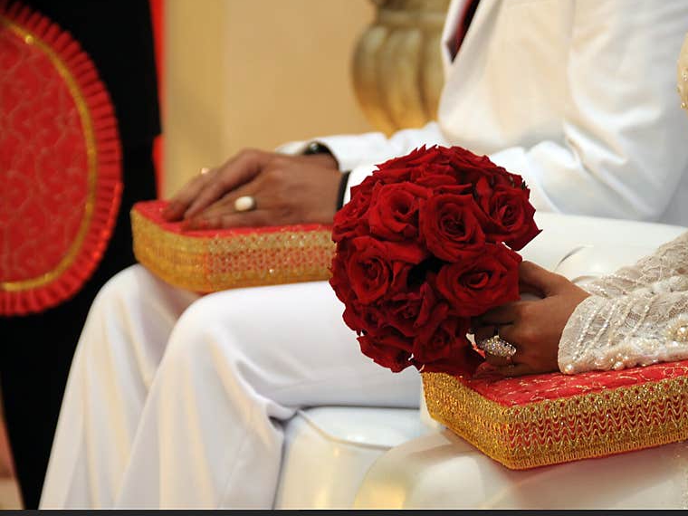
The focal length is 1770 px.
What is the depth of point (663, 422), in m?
1.622
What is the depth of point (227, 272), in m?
2.308
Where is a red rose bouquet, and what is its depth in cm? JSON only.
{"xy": [429, 254], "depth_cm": 164.2}
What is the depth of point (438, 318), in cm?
163.8
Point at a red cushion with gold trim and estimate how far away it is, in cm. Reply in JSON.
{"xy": [580, 410], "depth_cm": 160.3}
